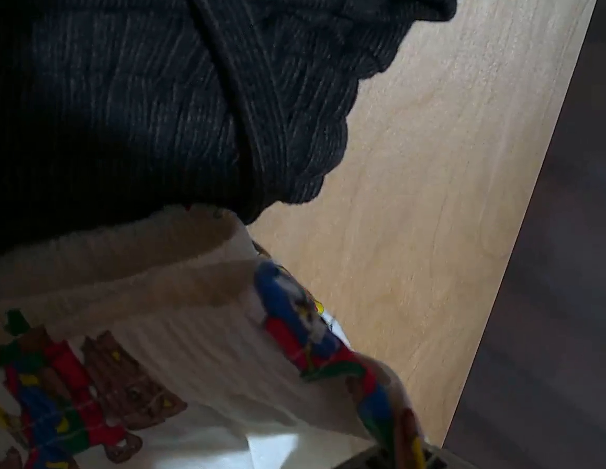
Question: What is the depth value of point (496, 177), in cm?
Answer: ~25.0 cm.

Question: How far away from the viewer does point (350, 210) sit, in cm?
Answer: ~20.2 cm.

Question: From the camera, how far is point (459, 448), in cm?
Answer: ~110.9 cm.

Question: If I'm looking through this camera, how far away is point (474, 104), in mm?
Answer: ~214 mm.

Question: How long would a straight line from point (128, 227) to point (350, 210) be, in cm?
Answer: ~8.7 cm.

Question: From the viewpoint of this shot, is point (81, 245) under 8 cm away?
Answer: No.

